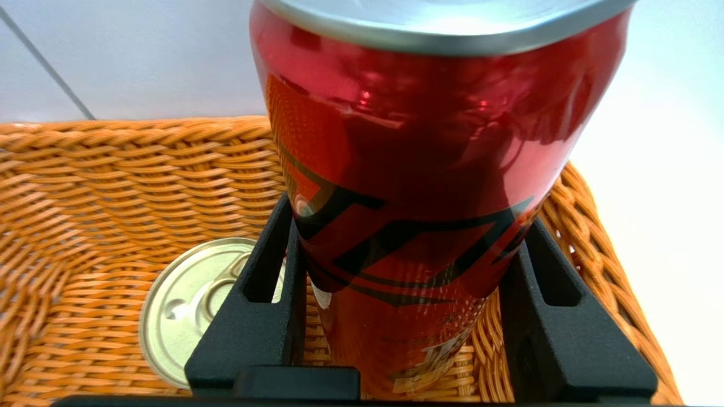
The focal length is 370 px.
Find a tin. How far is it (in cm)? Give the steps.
Pixel: (192, 286)
Edges: (154, 370), (214, 240)
Apparent size = √((214 - 154)² + (370 - 240)²) = 143 px
Real size ≈ 5.9 cm
Distance from the camera = focal length · real size / apparent size = 370 · 5.9 / 143 = 15.3 cm
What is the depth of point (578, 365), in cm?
6.9
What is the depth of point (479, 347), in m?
0.18
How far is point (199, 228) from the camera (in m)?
0.20
